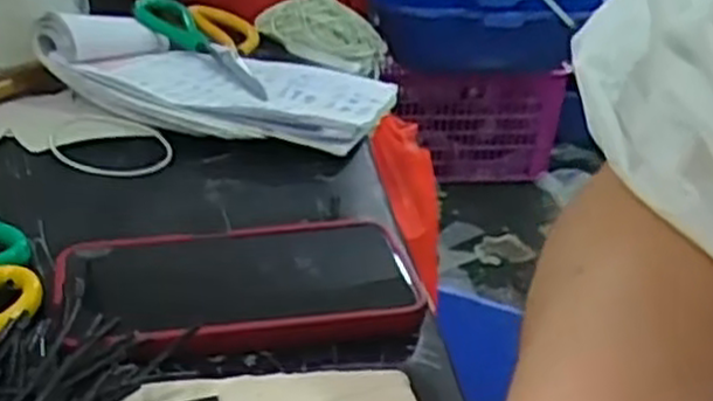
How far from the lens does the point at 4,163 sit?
519 mm

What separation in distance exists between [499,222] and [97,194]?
5.927ft

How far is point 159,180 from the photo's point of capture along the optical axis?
1.722ft

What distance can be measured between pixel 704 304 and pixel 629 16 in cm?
11.9

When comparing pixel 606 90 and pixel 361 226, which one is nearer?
pixel 606 90

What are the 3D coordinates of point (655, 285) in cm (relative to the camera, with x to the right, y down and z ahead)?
(8.7, 2.5, 27.2)

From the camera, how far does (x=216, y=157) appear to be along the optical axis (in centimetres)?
54.3

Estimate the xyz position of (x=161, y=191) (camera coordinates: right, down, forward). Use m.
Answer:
(-0.114, -0.006, 0.515)

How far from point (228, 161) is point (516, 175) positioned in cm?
212.0

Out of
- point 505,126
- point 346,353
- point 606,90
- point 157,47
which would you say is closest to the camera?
point 606,90

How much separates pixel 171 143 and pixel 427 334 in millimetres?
231

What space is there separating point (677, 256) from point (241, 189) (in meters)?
0.282

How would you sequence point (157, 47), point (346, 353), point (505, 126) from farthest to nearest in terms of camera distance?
point (505, 126) > point (157, 47) > point (346, 353)

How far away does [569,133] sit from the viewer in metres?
2.663

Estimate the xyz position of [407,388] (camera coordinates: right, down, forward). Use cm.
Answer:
(1.9, 7.0, 33.4)

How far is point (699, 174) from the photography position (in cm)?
28.9

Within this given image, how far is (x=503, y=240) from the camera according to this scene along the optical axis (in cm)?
213.9

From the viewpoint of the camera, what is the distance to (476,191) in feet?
7.887

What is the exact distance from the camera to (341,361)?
0.383m

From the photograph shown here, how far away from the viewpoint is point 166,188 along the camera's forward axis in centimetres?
51.8

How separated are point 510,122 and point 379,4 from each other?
64.2 centimetres

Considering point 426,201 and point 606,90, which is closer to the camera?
point 606,90

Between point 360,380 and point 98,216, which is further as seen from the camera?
point 98,216
